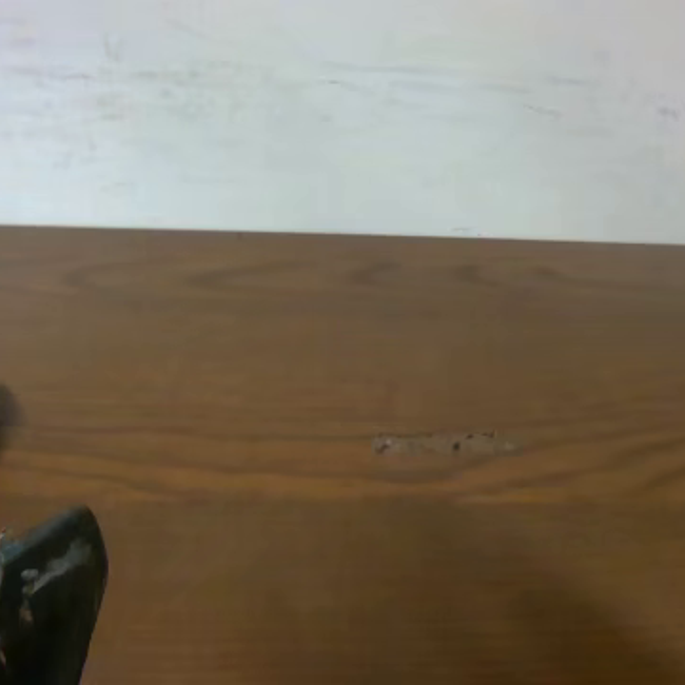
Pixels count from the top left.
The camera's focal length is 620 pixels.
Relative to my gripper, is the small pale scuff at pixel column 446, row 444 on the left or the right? right
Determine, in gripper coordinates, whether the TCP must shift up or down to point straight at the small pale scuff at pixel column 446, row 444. down
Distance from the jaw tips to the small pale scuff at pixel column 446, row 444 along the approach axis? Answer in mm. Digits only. 233
